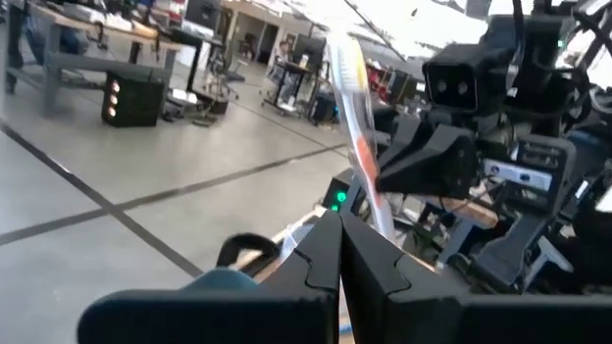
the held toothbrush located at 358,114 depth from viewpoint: 8in
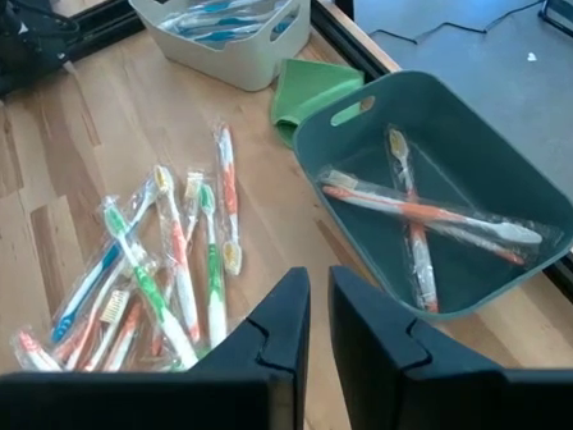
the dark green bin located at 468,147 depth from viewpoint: 14in
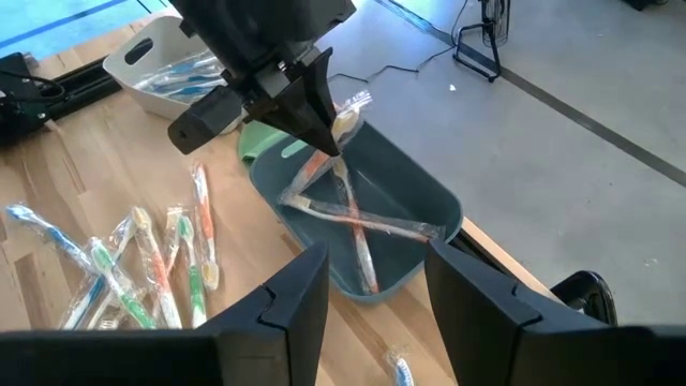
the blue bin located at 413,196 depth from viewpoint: 15in
